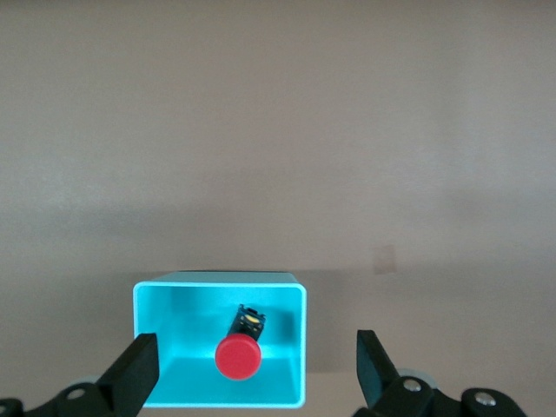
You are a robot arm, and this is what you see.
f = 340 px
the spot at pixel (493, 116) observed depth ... 33.9 centimetres
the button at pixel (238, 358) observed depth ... 27.1 centimetres
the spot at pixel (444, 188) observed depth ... 34.2 centimetres
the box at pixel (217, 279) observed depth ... 29.6 centimetres
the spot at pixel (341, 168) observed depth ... 34.1 centimetres
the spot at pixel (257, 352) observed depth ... 27.2 centimetres
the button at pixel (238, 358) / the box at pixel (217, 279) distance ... 6.8 centimetres
